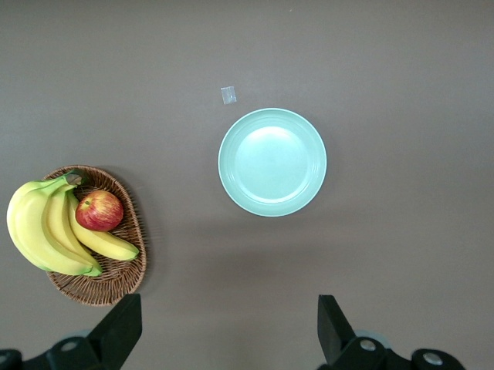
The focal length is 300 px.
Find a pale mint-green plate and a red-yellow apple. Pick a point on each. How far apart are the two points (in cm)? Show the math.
Pale mint-green plate: pixel (272, 158), depth ≈ 56.2 cm
Red-yellow apple: pixel (100, 211), depth ≈ 52.9 cm
Gap in the image plane ≈ 32.2 cm
Depth gap = 56.2 - 52.9 = 3.3 cm
Total distance = sqrt(gap in the image plane^2 + depth gap^2) = sqrt(32.2^2 + 3.3^2) = 32.4 cm
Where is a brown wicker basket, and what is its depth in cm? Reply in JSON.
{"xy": [120, 277], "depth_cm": 60.3}
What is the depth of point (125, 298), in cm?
14.2
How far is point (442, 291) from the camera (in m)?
0.587
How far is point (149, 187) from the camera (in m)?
0.583
